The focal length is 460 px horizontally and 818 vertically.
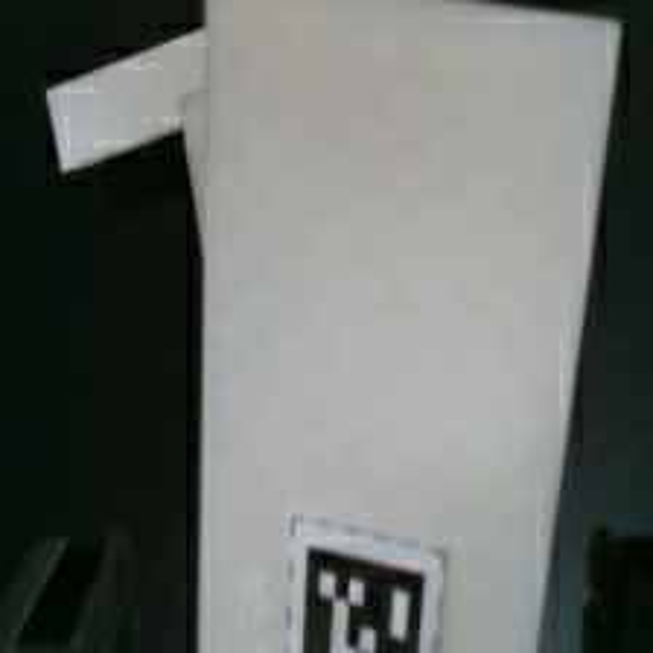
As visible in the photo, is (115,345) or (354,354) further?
(115,345)

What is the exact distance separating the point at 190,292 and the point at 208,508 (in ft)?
0.575

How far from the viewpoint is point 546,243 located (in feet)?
0.228

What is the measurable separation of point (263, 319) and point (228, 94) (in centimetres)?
2.0

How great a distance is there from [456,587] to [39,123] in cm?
23.9

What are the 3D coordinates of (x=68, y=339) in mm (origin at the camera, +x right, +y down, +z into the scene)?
(-140, 5, 246)

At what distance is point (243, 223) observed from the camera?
0.233 feet

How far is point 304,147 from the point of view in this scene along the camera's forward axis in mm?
69

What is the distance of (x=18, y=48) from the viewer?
0.225m

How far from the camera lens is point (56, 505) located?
261mm

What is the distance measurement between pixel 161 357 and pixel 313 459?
193 mm

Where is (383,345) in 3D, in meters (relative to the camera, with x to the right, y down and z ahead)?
(0.008, 0.002, 0.073)

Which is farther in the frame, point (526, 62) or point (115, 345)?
point (115, 345)

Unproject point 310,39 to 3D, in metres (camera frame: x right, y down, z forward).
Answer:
(-0.003, -0.023, 0.067)

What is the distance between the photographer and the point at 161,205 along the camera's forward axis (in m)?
0.236

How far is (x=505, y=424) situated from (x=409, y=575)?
0.070 feet

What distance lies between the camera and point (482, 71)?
0.219ft

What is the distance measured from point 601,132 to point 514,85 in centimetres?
1.4

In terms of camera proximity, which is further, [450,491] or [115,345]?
[115,345]

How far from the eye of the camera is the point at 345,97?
2.69 inches

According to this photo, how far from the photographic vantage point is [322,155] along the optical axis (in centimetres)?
6.9
